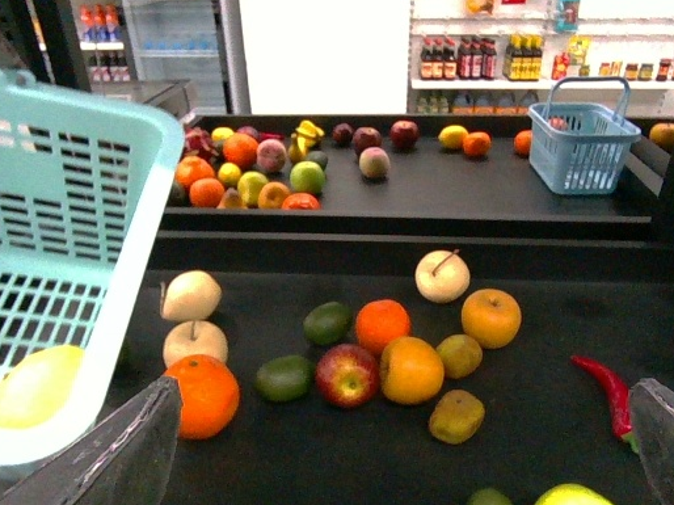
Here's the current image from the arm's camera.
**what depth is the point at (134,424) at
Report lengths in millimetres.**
83 millimetres

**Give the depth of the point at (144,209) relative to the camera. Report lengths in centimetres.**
36.4 centimetres

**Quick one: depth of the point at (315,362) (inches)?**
29.2 inches

